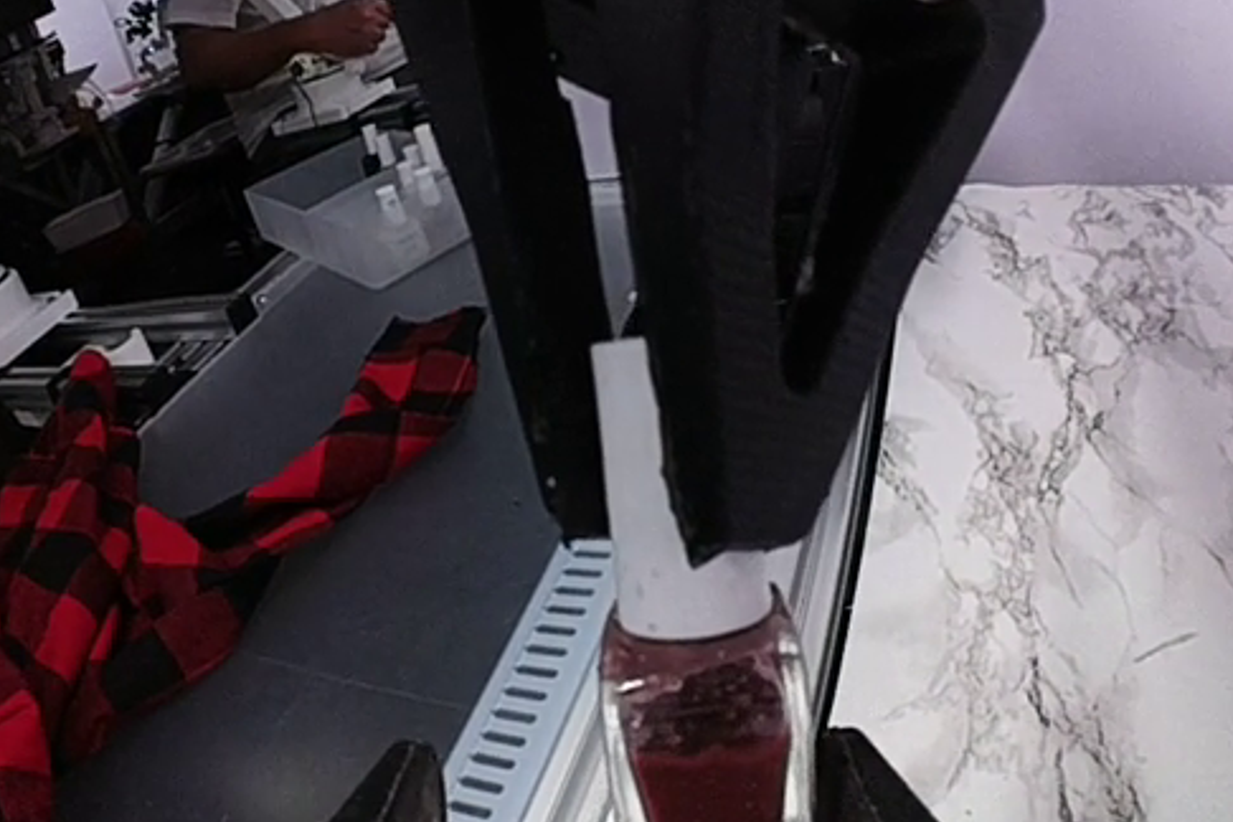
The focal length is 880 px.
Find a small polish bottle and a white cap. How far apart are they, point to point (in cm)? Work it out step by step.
Small polish bottle: at (704, 688), depth ≈ 7.8 cm
White cap: at (671, 600), depth ≈ 8.3 cm
Difference across the image ≈ 0.8 cm
Depth difference = 8.3 − 7.8 = 0.5 cm
Straight-line distance = √(difference across the image² + depth difference²) = √(0.8² + 0.5²) = 0.9 cm
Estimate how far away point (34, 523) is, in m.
0.452
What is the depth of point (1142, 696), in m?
0.246
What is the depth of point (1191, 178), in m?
0.574
